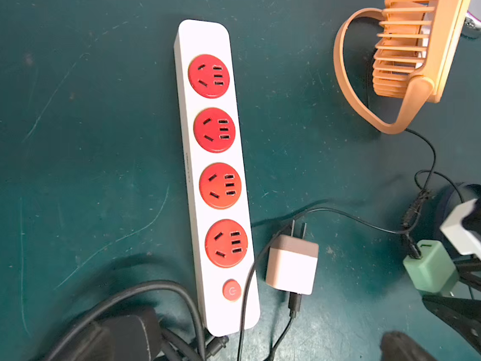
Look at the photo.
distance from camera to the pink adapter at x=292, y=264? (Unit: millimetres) It's roughly 252 mm from the lens.
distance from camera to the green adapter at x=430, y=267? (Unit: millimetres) It's roughly 280 mm from the lens.
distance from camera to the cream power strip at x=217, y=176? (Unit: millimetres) It's roughly 231 mm from the lens.
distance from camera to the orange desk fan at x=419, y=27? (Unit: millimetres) It's roughly 245 mm from the lens.
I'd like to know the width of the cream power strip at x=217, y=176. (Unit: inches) 1.9 in
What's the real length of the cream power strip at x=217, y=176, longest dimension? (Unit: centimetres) It comes to about 24.4 cm.
